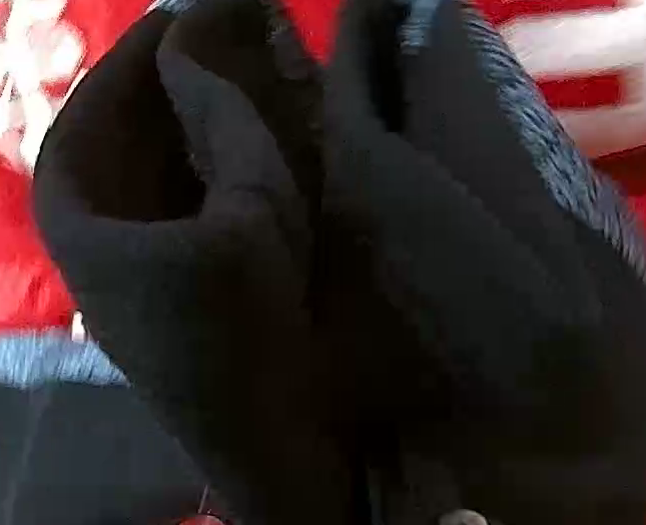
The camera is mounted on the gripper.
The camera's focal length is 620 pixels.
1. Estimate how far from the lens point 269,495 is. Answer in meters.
Point 269,495 has a depth from the camera of 0.073 m.
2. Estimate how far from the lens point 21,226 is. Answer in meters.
Point 21,226 has a depth from the camera of 0.450 m.
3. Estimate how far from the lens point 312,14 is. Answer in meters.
Point 312,14 has a depth from the camera of 0.253 m.
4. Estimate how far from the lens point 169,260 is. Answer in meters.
Point 169,260 has a depth from the camera of 0.059 m.
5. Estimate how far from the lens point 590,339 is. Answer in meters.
Point 590,339 has a depth from the camera of 0.097 m.
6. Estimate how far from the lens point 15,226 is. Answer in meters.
Point 15,226 has a depth from the camera of 0.452 m.
